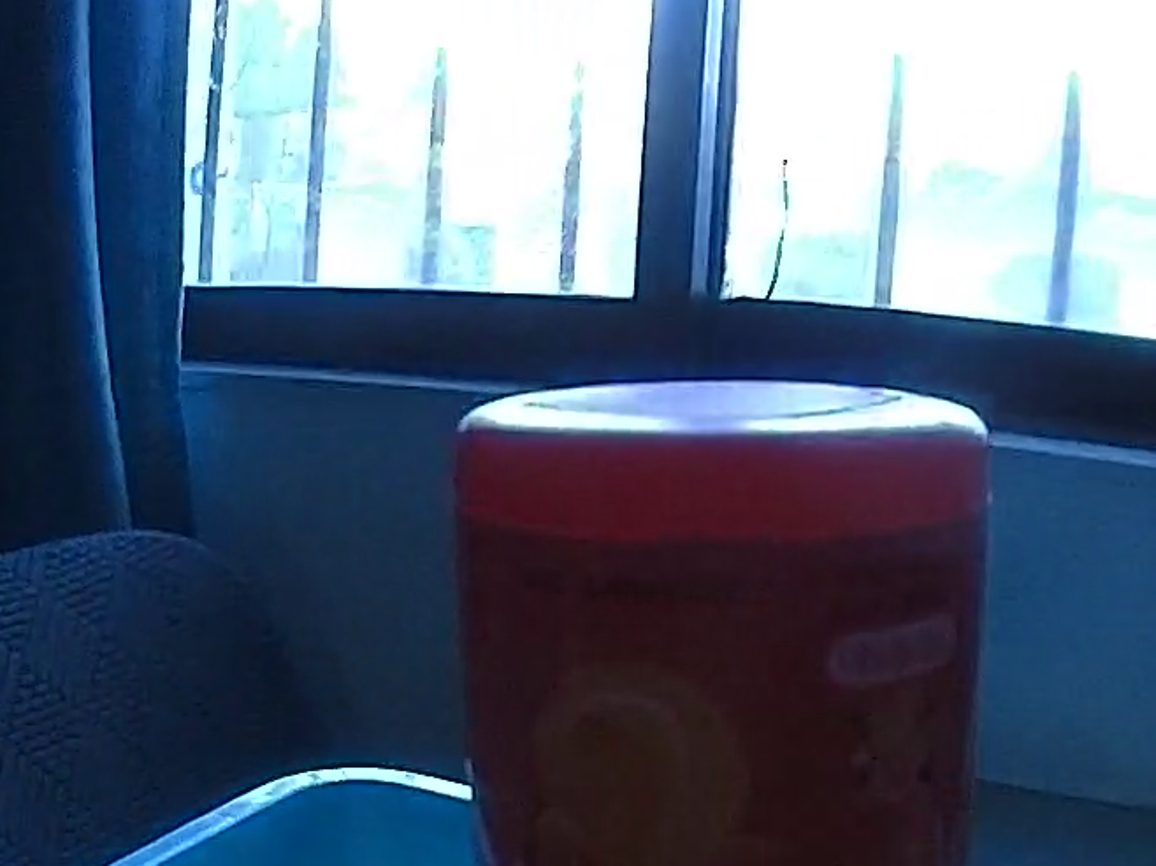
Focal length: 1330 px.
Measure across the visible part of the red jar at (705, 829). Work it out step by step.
True span ≈ 3.6 cm
Edge pixels: (478, 829), (965, 829)
Span in the image = 965 - 478 = 487 px
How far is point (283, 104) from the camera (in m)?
1.183
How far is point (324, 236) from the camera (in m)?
1.191
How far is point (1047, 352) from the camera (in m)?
0.974
